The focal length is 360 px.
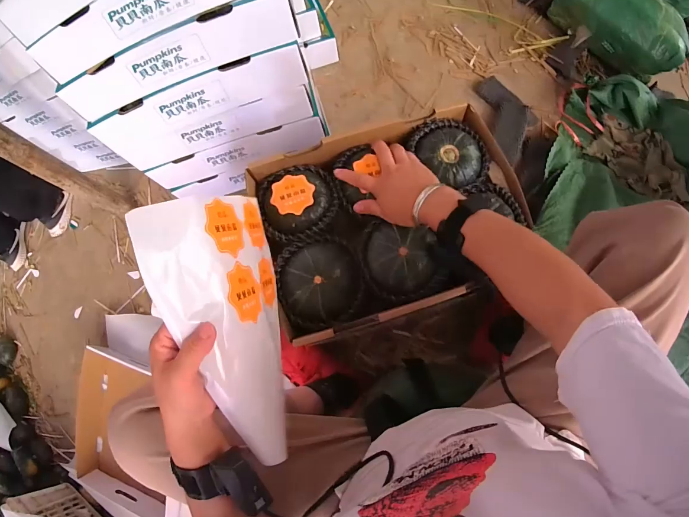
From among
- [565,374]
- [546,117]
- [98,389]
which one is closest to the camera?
[565,374]

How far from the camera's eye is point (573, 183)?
65.9cm

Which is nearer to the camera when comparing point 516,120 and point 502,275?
point 502,275

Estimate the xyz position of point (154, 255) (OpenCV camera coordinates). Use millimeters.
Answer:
(-158, -1, 273)

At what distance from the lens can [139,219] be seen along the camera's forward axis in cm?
26.8

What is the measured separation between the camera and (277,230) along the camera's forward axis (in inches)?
19.57

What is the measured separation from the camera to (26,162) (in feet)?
1.392

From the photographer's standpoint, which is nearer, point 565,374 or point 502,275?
point 565,374

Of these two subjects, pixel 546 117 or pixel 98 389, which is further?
pixel 546 117

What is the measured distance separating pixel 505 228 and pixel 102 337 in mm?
920

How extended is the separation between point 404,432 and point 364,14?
1004 mm

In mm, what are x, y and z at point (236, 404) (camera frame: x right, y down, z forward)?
(-97, 132, 298)

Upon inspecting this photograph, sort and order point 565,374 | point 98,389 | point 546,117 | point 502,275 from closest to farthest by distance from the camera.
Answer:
point 565,374
point 502,275
point 98,389
point 546,117

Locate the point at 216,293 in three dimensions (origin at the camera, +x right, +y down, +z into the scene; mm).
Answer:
(-112, 31, 306)

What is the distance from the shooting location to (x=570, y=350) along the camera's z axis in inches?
9.66

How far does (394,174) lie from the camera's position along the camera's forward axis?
1.516ft

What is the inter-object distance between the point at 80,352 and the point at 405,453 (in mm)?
874

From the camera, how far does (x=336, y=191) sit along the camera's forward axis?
50.3 centimetres

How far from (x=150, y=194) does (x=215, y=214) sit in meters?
0.606

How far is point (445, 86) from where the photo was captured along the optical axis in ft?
2.613

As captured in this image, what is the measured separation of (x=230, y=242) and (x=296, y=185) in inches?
7.05

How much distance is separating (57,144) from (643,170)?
1.458 m

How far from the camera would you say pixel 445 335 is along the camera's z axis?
66.3cm
